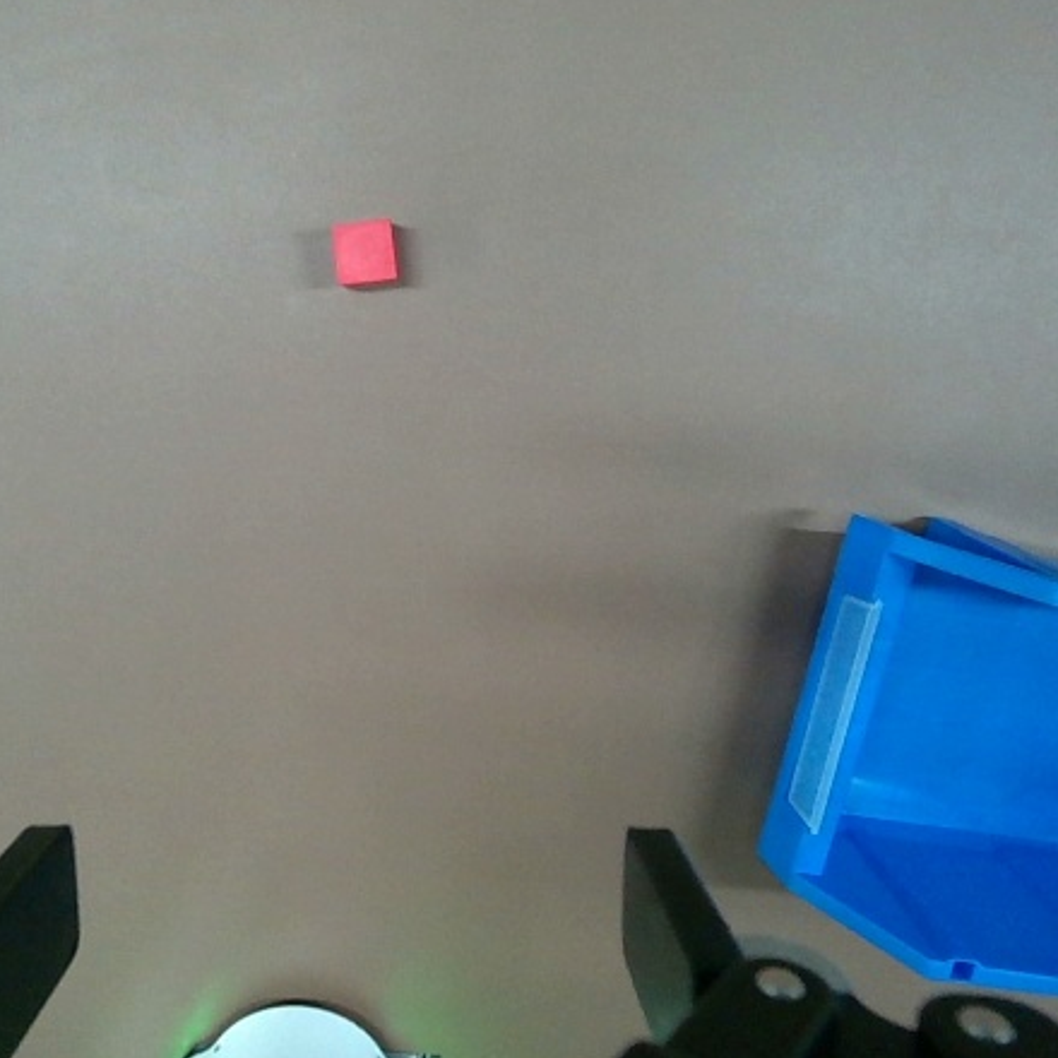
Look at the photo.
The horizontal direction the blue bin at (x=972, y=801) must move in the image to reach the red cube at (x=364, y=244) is left.
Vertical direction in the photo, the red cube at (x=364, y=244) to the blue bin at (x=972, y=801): down.
